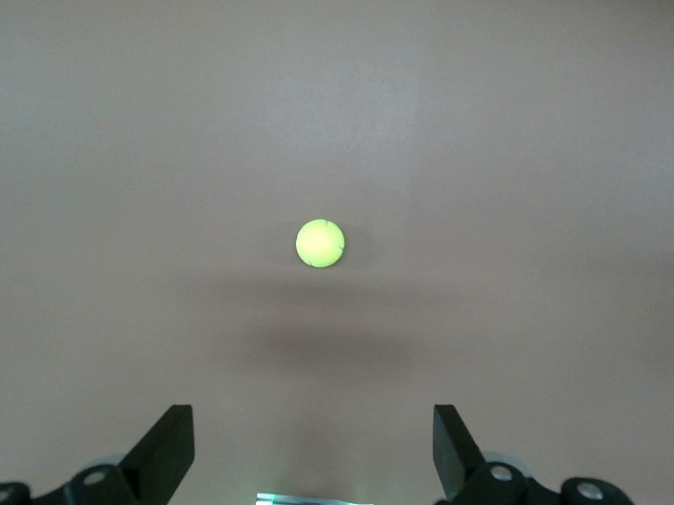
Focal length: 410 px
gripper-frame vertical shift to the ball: up: 4.7 cm
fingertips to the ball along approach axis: 40.0 cm
